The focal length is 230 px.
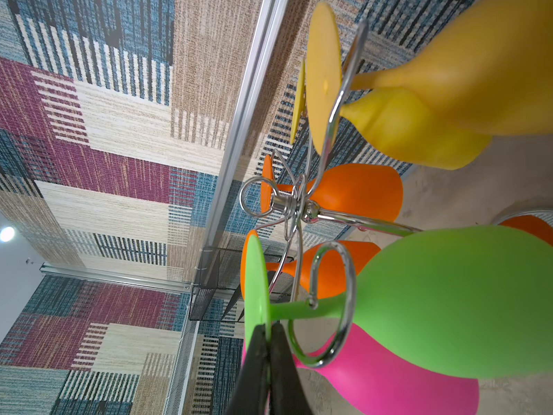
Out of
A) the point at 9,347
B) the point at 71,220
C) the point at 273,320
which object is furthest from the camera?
the point at 9,347

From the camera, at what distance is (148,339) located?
86.1 centimetres

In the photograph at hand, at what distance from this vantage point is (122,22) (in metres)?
0.33

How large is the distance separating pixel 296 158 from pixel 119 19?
14.65 inches

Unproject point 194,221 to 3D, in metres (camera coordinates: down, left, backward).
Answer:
(0.039, 0.245, -0.682)

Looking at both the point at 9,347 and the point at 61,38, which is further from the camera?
the point at 9,347

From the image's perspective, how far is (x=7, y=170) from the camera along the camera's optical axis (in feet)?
1.64

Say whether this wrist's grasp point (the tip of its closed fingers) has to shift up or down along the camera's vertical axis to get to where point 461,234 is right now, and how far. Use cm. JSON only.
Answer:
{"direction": "up", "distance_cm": 3.6}

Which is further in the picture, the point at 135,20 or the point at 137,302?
the point at 137,302

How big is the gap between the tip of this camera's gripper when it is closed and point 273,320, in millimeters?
9

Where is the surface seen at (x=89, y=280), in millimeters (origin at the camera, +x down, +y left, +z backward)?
(268, 738, -889)

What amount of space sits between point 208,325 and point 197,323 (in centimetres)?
8.8

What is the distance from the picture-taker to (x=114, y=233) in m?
0.70

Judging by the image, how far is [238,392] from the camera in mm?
63

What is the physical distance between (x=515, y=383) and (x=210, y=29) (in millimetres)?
594

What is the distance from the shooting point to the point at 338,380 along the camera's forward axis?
18.6cm

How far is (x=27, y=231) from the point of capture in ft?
2.22

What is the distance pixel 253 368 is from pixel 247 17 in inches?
16.02

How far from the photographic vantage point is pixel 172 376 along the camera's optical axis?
0.81 m

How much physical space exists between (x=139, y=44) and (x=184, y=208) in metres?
0.37

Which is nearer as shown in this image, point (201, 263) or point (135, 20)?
point (135, 20)

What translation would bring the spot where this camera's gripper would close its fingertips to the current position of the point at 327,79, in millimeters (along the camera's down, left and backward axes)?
(-115, -31, -33)

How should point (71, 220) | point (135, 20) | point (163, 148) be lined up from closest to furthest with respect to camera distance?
point (135, 20) → point (163, 148) → point (71, 220)

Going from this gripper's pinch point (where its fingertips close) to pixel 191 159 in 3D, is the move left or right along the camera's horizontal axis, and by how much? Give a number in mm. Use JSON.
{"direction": "left", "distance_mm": 187}

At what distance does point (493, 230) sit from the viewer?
0.13 meters

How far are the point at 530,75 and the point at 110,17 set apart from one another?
459 mm

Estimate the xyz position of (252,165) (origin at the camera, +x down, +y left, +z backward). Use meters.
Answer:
(-0.093, 0.058, -0.544)
